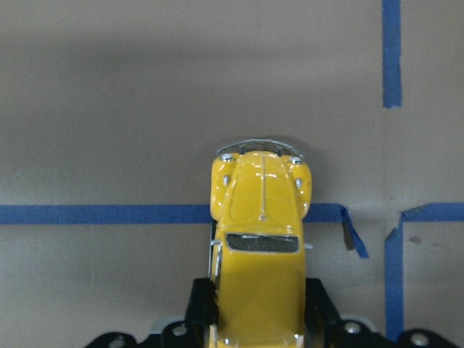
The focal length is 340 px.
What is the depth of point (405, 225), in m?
0.183
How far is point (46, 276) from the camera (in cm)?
17.8
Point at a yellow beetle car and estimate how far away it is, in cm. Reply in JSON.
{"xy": [262, 183], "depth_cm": 15.0}
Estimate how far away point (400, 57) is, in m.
0.184
